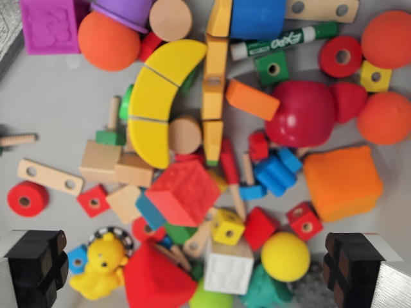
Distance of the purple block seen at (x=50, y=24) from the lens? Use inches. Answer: The purple block seen at (x=50, y=24) sits 13.0 in from the camera.
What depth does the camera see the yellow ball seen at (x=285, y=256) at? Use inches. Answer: The yellow ball seen at (x=285, y=256) is at a depth of 16.2 in.
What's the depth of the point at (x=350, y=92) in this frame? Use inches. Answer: In this image, the depth of the point at (x=350, y=92) is roughly 14.1 in.
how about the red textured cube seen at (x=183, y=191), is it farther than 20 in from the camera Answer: no
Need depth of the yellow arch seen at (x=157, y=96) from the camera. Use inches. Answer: The distance between the lens and the yellow arch seen at (x=157, y=96) is 13.0 in.
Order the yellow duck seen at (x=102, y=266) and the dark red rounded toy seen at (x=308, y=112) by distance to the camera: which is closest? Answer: From the camera's viewpoint, the closer of the yellow duck seen at (x=102, y=266) and the dark red rounded toy seen at (x=308, y=112) is the dark red rounded toy.
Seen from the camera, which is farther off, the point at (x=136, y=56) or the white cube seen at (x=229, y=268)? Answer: Of the pair the point at (x=136, y=56) and the white cube seen at (x=229, y=268), the one farther out is the white cube seen at (x=229, y=268).
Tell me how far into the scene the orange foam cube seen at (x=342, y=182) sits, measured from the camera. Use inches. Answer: Looking through the camera, the orange foam cube seen at (x=342, y=182) is about 15.6 in away.
